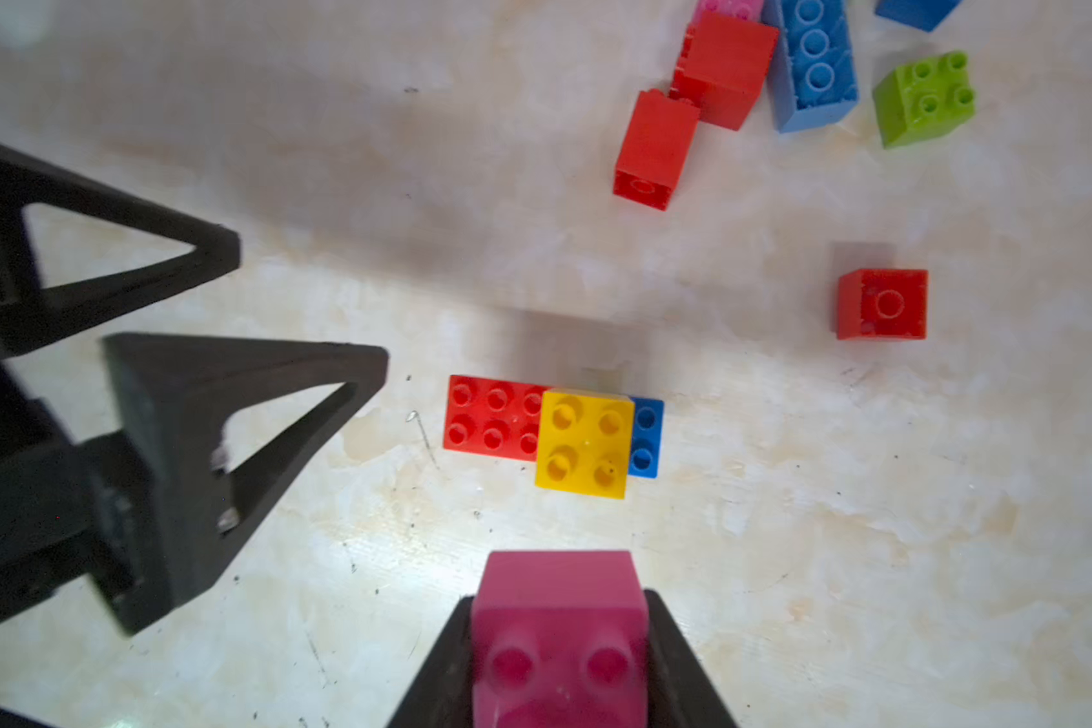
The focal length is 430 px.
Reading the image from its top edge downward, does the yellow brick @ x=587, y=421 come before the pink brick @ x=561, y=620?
yes
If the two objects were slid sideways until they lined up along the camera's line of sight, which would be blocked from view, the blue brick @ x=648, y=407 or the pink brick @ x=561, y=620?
the blue brick
